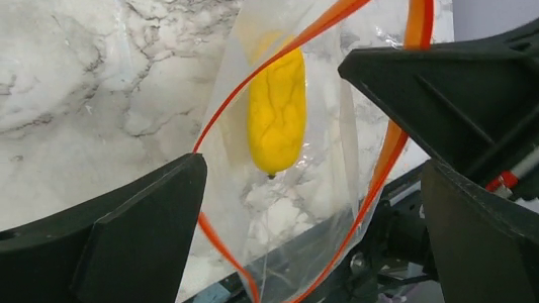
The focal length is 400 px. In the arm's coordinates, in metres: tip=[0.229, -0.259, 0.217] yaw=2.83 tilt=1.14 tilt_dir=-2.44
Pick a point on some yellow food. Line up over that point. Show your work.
Yellow food: pixel (277, 90)
Where the gripper would land: (103, 148)
Error right in the picture ≈ 0.098 m
Error up in the picture ≈ 0.042 m
Picture right, in the arm's axes = (cos(yaw), sin(yaw)) = (cos(2.83), sin(2.83)) = (-0.952, 0.307)
Picture up, in the arm's axes = (-sin(yaw), cos(yaw)) = (-0.307, -0.952)
Move = error right × picture right + error up × picture up = 0.098 × (-0.952, 0.307) + 0.042 × (-0.307, -0.952) = (-0.106, -0.010) m
Goal = tip + move = (0.229, -0.259) + (-0.106, -0.010) = (0.123, -0.269) m
Length of the move = √((-0.106)² + (-0.010)²) = 0.106 m
Lined up before moving (within 0.02 m)? 0.106 ≥ 0.02, so no
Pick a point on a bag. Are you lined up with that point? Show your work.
Bag: pixel (325, 175)
Where the gripper would land: (103, 148)
Error right in the picture ≈ 0.243 m
Error up in the picture ≈ -0.045 m
Picture right, in the arm's axes = (cos(yaw), sin(yaw)) = (cos(2.83), sin(2.83)) = (-0.952, 0.307)
Picture up, in the arm's axes = (-sin(yaw), cos(yaw)) = (-0.307, -0.952)
Move = error right × picture right + error up × picture up = 0.243 × (-0.952, 0.307) + (-0.045) × (-0.307, -0.952) = (-0.218, 0.117) m
Goal = tip + move = (0.229, -0.259) + (-0.218, 0.117) = (0.011, -0.142) m
Length of the move = √((-0.218)² + 0.117²) = 0.247 m
Lined up (within 0.02 m)? 0.247 ≥ 0.02, so no
